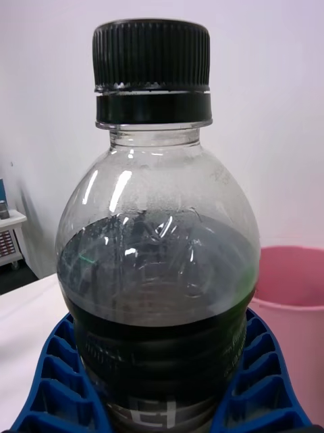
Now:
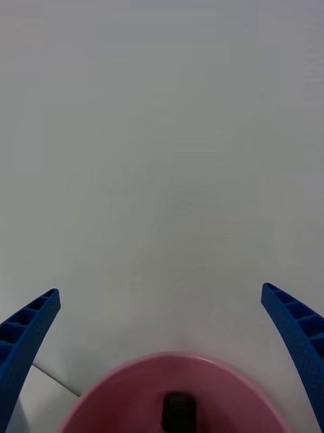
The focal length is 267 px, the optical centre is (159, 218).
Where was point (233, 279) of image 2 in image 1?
out of view
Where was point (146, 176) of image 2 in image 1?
[275, 141]
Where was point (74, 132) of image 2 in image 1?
[234, 124]
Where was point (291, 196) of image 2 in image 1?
out of view
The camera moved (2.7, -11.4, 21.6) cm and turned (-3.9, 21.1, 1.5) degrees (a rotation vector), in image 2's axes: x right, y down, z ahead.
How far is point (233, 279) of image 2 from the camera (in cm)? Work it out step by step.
Same point in image 1: out of view, so can't triangulate
Depth by eye: about 19.9 cm
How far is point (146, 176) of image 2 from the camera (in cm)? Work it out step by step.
Same point in image 1: (275, 141)
Lens distortion: small
Corrected for the turn = (275, 141) rotated by (3.9, -21.1, -1.5) degrees = (169, 126)
Shift in y = 126 - 176 = -50 px
Pixels from centre = 126 - 218 = -92 px
Depth = (focal length * move down - pixels from centre * move ahead) / shift = (267 * (-11.4) - (-92) * 21.6) / (-50) = (-3043.8 - (-1987.2)) / (-50) = -1056.6 / (-50) = 21.1 cm
